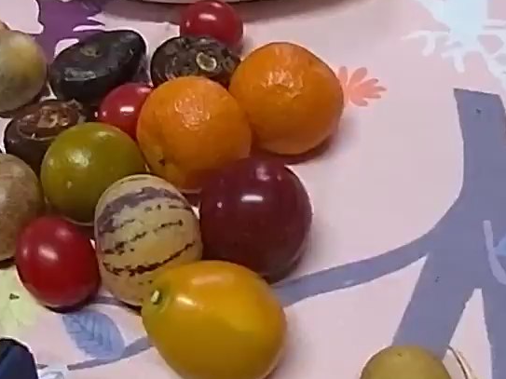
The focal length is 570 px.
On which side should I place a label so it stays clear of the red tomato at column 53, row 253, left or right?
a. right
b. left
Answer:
a.
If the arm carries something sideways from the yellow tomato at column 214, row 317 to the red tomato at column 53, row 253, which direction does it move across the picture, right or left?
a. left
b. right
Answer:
a.
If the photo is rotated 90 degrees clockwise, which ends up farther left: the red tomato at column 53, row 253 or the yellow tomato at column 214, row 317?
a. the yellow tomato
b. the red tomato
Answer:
a.
